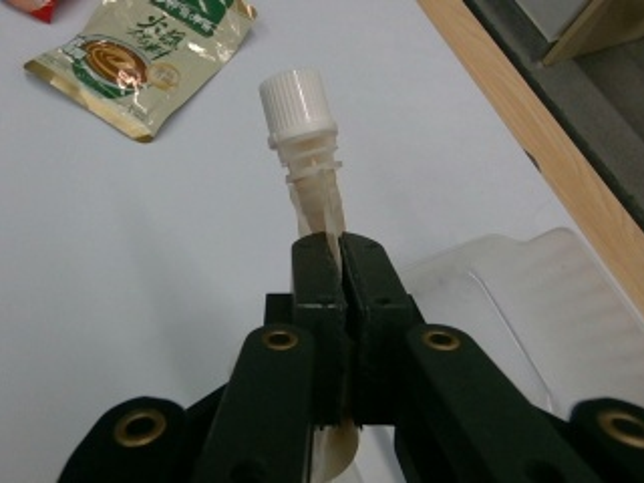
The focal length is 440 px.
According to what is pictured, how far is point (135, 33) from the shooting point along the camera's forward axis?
380mm

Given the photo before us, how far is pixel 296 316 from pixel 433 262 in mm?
296

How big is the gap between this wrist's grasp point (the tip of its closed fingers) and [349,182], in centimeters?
27.1

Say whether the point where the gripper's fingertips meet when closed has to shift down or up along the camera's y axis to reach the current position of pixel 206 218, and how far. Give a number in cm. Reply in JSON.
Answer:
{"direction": "up", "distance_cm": 2.6}

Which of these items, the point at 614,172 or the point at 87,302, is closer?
the point at 87,302

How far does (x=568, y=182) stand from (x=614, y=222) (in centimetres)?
5.9

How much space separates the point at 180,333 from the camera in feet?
0.96

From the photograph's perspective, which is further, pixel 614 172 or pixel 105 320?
pixel 614 172

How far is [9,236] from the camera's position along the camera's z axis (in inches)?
11.50

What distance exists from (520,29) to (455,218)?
1.41m

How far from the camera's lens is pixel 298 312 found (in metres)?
0.08

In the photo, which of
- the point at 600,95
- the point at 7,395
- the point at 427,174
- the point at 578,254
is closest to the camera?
the point at 7,395

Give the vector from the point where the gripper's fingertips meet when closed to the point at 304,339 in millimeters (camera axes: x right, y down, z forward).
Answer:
(-5, 8, -40)

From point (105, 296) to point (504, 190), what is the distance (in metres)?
0.35

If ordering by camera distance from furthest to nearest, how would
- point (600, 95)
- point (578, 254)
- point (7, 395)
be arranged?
1. point (600, 95)
2. point (578, 254)
3. point (7, 395)

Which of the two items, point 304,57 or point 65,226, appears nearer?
point 65,226

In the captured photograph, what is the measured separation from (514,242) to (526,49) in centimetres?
144.0

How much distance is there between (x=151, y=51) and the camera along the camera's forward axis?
37.3 cm

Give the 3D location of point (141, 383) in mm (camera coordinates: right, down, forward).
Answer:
(-117, 92, 274)

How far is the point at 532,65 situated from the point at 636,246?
1.23 meters

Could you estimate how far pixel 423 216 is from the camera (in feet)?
1.24

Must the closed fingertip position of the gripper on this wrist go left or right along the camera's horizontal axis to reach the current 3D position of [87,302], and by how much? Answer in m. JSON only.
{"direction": "left", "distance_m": 0.162}

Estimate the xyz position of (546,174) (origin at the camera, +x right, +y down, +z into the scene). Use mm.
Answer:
(228, -69, 459)

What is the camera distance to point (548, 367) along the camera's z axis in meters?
0.34

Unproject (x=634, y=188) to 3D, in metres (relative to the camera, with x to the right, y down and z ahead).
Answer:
(0.916, -0.157, 1.335)

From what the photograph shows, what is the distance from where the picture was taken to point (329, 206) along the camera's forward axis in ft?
0.36

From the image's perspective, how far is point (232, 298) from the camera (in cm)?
31.1
